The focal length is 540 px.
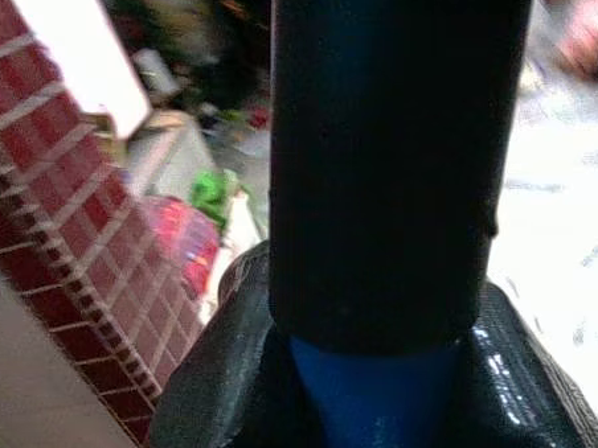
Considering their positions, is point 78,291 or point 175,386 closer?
point 175,386

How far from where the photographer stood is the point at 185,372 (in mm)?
62

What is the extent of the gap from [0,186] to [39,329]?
6.81 inches

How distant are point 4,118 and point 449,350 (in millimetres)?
531

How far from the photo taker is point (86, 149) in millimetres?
608

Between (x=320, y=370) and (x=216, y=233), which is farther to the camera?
(x=216, y=233)

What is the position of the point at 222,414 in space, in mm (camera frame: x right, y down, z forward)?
(-8, 19, 55)

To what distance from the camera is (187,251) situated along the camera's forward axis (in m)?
0.952

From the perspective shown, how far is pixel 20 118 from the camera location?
517 mm

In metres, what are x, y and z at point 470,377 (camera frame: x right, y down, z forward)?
(0.020, 0.017, 0.061)

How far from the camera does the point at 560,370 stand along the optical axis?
0.203 feet

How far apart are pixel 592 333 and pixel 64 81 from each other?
3.492ft

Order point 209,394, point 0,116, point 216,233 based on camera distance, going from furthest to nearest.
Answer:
1. point 216,233
2. point 0,116
3. point 209,394

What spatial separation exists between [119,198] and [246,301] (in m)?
0.613

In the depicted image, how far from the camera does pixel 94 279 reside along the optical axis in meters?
0.562

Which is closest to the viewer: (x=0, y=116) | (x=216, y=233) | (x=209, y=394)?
(x=209, y=394)

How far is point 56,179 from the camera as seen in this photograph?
1.790ft

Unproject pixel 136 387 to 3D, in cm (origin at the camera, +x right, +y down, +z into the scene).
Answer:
(-18.1, 18.3, 60.7)

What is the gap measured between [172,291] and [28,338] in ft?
0.593

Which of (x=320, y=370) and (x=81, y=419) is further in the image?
(x=81, y=419)

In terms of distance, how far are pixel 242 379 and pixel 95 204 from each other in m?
0.583

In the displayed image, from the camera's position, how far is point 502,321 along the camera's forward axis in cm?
6.5

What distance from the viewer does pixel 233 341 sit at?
0.062m
